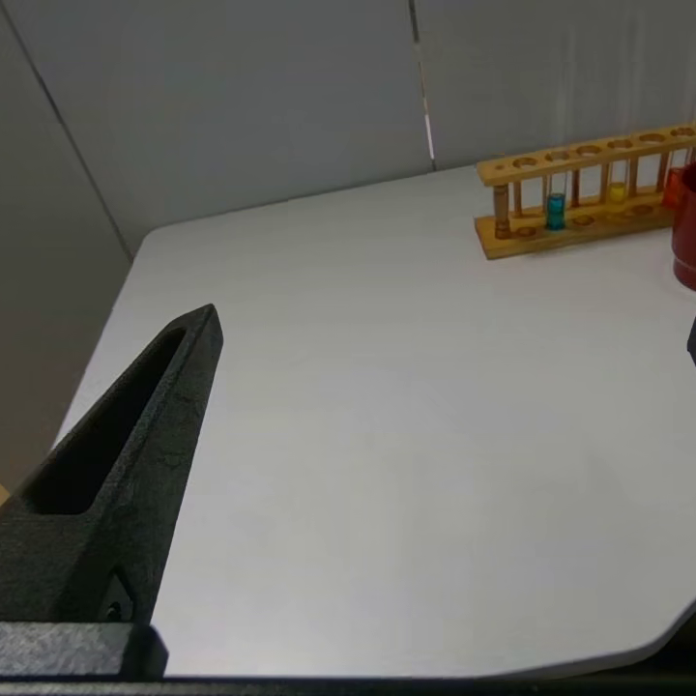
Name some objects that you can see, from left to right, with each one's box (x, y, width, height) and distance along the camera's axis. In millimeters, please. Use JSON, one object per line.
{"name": "glass test tube", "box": [545, 173, 23, 58], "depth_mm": 589}
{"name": "glass test tube", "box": [661, 150, 27, 58], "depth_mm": 595}

